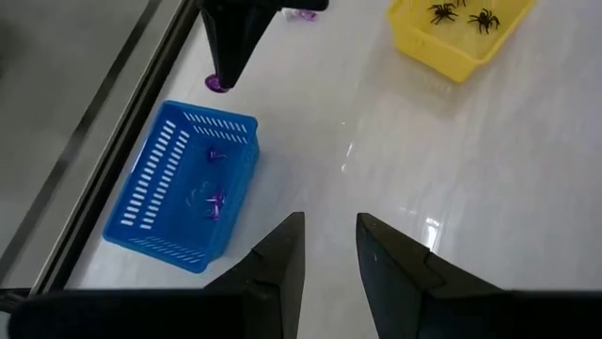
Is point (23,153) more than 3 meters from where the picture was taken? no
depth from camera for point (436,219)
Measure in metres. 0.296 meters
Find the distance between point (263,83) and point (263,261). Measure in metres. 0.336 meters
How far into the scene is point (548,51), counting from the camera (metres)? 0.328 meters
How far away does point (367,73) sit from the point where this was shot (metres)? 0.356 meters
